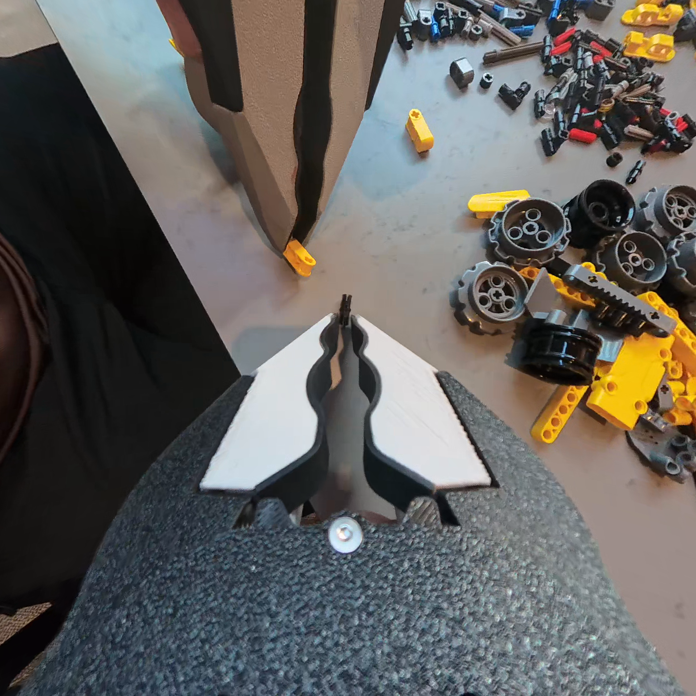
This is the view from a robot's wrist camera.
1. please estimate depth for point x=462, y=500
[1] 2.2 centimetres
[2] 6.1 centimetres
[3] 3.6 centimetres
[2]
2. Which sits in front relative to the camera, point x=263, y=280 or point x=275, y=95?
[1] point x=263, y=280
[2] point x=275, y=95
[2]
3. What's the depth to point x=393, y=107?
[1] 29.4 centimetres
[2] 11.0 centimetres
[3] 17.9 centimetres
[3]
4. What's the depth to point x=65, y=257?
[1] 27.4 centimetres
[2] 52.3 centimetres
[3] 14.4 centimetres
[1]
5. How far would I have to move to get from point x=263, y=280 to point x=393, y=107 in a straight line?
[1] 63.0 centimetres
[2] 13.6 centimetres
[3] 29.3 centimetres
[4] 135.6 centimetres
[2]
6. Point x=47, y=154 from point x=462, y=500, distance?
[1] 42.7 centimetres
[2] 27.3 centimetres
[1]
7. Which is the far one, point x=7, y=373 or point x=47, y=154?
[1] point x=7, y=373
[2] point x=47, y=154
[2]
